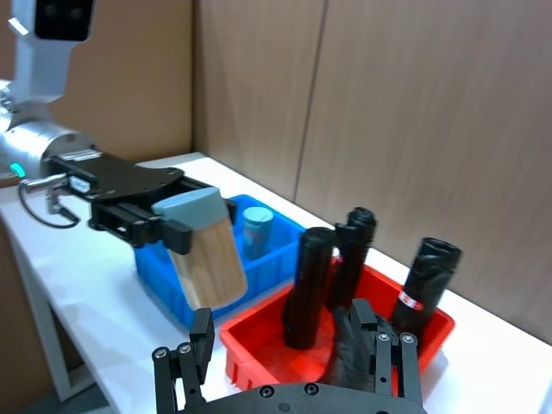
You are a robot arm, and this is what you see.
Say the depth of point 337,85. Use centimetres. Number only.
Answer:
62.7
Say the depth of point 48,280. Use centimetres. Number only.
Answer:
48.6
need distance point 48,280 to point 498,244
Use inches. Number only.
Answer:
26.3
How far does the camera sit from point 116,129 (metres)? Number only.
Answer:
0.816
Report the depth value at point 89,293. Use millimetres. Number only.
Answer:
474
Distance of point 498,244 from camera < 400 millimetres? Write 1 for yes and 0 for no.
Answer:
0
